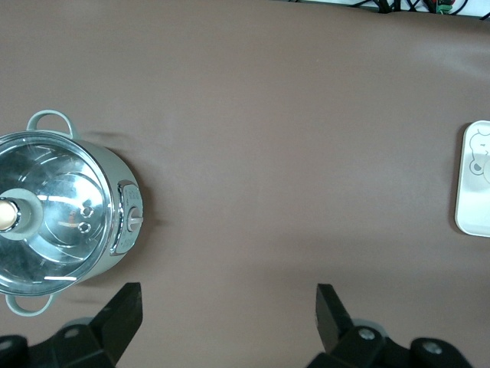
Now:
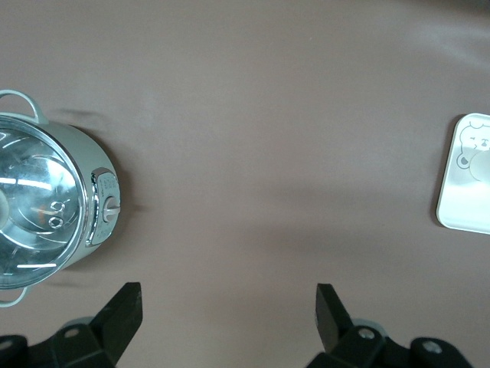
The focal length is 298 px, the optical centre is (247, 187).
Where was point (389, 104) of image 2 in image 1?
[396, 116]
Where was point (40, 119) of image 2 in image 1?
[74, 135]
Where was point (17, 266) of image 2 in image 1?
[44, 277]
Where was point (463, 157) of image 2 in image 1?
[476, 163]
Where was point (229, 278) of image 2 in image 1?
[248, 292]
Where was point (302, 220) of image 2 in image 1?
[319, 230]
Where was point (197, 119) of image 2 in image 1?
[214, 136]
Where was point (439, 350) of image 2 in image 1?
on the gripper
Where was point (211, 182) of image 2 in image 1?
[229, 196]
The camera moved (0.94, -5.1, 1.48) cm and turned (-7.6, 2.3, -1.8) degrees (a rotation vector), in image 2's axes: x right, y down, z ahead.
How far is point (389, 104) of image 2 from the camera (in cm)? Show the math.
In image 1: (396, 116)
Lens distortion: small
Corrected for the turn = (396, 116) rotated by (7.6, -2.3, 1.8) degrees = (390, 79)
Shift in y = 79 - 104 = -25 px
Pixels from centre = 79 - 187 = -108 px
Depth = (focal length × move down - pixels from centre × move ahead) / shift = (298 × (-5.1) - (-108) × 1.48) / (-25) = (-1519.8 - (-159.84)) / (-25) = -1359.96 / (-25) = 54.4 cm
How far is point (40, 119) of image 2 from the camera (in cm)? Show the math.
In image 1: (74, 135)
Lens distortion: small
Corrected for the turn = (74, 135) rotated by (7.6, -2.3, 1.8) degrees = (54, 85)
Shift in y = 85 - 119 = -34 px
Pixels from centre = 85 - 187 = -102 px
Depth = (focal length × move down - pixels from centre × move ahead) / shift = (298 × (-5.1) - (-102) × 1.48) / (-34) = (-1519.8 - (-150.96)) / (-34) = -1368.84 / (-34) = 40.3 cm
